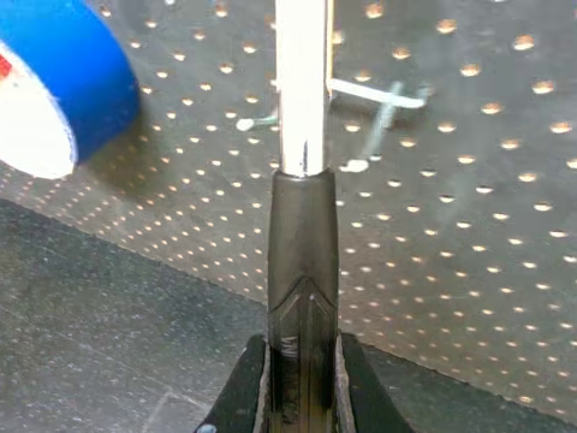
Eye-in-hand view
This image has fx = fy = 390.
Prompt: What's the camera depth reading for the screwdriver at (303, 265)?
A. 7.8 centimetres
B. 12.6 centimetres
C. 20.5 centimetres
D. 4.8 centimetres
Response: A.

Prompt: What's the camera depth reading for the surface at (77, 52)?
A. 6.3 centimetres
B. 11.0 centimetres
C. 3.6 centimetres
D. 19.3 centimetres
Response: D.

Prompt: What's the camera depth reading for the surface at (195, 333)?
A. 60.5 centimetres
B. 18.9 centimetres
C. 10.6 centimetres
D. 33.8 centimetres
Response: D.

